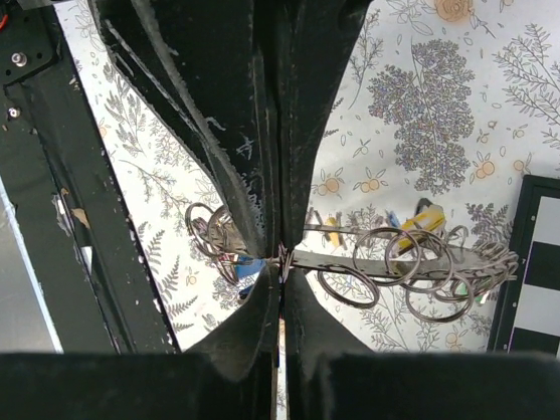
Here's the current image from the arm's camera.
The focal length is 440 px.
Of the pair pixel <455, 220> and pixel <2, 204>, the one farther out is pixel <2, 204>.
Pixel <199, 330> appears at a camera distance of 0.421 m.
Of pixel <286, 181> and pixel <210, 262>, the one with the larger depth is pixel <210, 262>.
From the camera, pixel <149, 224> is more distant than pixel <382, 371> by 0.397 m.
